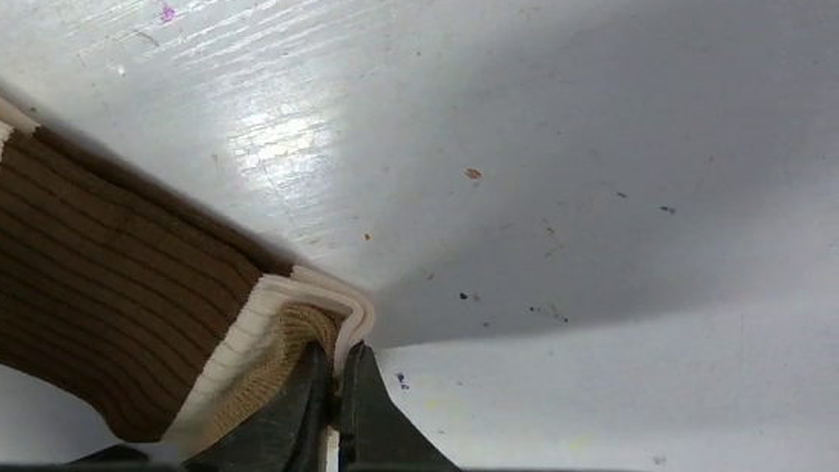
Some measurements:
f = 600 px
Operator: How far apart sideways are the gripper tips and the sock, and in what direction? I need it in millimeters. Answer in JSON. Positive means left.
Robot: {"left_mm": 80}
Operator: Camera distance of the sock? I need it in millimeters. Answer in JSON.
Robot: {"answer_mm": 149}
